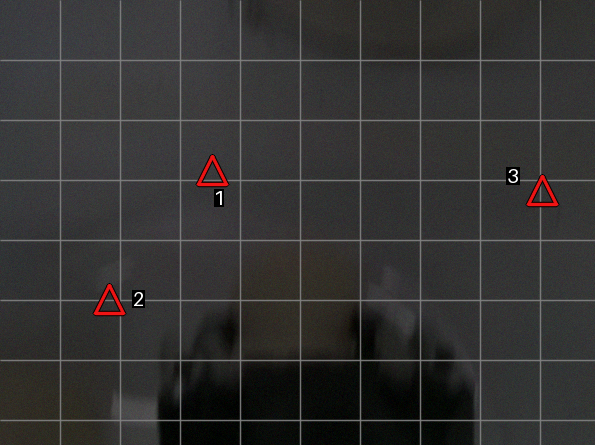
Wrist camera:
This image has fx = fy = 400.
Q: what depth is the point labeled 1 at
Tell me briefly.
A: The z-distance from the camera to the point labeled 1 is 26.3 cm.
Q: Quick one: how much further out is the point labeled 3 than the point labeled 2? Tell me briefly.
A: The extra depth of the point labeled 3 over the point labeled 2 is 7.3 cm.
